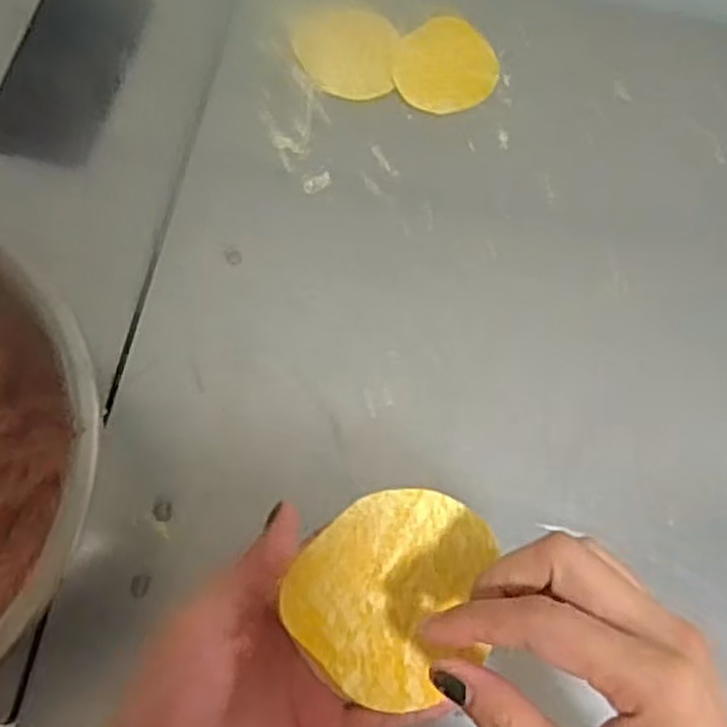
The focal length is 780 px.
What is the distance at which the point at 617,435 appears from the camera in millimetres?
509

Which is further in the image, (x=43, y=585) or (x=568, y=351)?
(x=568, y=351)

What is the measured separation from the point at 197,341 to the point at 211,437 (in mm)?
65

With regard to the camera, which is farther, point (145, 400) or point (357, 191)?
point (357, 191)

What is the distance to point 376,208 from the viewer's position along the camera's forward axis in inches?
22.09

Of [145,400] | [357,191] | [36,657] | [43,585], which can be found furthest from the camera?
[357,191]

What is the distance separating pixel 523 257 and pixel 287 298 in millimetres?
167

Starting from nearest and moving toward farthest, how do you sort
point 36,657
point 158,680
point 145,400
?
point 158,680 → point 36,657 → point 145,400

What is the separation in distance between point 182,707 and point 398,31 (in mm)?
514

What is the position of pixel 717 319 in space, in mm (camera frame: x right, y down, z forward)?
(246, -30, 544)

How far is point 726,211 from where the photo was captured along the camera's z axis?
1.890 ft

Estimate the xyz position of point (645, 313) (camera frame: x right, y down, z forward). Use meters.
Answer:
(0.195, -0.034, 0.541)

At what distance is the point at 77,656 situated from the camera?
1.481ft

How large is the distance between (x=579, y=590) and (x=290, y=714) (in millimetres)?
127

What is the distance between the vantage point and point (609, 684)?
0.231m

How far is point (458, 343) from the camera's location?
0.524 m

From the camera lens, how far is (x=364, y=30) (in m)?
0.611

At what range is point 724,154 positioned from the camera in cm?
58.8

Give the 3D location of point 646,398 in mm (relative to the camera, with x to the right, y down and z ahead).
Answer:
(187, 23, 517)

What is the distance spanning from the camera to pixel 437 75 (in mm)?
600

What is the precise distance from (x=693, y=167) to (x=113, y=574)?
495mm

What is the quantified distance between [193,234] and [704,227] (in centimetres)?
36.7

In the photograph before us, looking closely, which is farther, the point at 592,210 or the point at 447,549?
the point at 592,210
